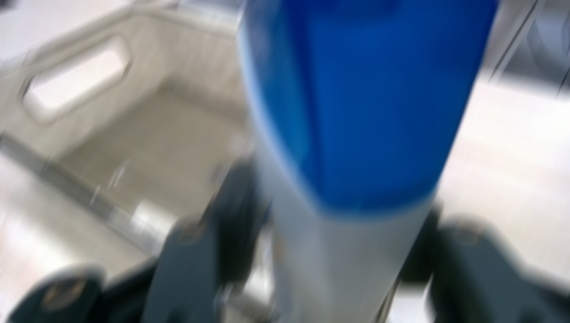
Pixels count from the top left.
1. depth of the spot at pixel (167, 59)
28 centimetres
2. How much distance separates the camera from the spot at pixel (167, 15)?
24 centimetres
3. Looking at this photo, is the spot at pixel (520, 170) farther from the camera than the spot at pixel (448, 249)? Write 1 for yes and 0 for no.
1
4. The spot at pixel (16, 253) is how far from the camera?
19 centimetres
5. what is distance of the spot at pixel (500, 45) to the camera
129 centimetres
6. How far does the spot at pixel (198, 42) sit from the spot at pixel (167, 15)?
3 centimetres
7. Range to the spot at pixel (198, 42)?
25 centimetres
